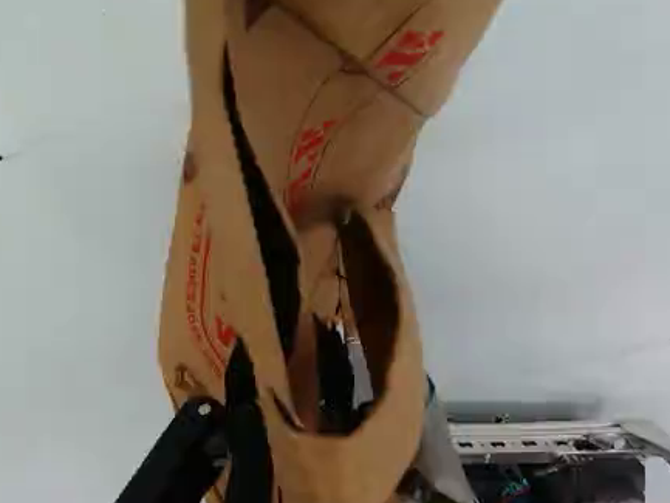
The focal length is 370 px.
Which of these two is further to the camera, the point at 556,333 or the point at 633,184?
the point at 556,333

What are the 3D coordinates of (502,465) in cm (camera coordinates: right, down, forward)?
(25.4, 32.9, 60.1)

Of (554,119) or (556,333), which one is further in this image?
(556,333)

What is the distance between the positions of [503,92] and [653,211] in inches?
11.32

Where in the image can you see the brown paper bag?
[342,161]

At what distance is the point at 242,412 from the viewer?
4.76 inches

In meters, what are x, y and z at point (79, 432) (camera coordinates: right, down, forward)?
(-0.432, 0.307, 0.571)

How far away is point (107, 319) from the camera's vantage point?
1.638 feet

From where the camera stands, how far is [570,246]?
0.563m

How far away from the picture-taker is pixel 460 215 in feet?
1.704

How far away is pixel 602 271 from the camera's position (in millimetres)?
587

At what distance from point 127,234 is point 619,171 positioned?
65.0cm

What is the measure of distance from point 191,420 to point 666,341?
0.799 metres

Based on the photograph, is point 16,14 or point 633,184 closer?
point 16,14

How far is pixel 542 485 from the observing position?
1.932 ft

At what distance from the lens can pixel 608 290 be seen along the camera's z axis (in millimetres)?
601

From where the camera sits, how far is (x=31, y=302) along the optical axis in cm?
47.1

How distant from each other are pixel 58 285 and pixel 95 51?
1.012 feet
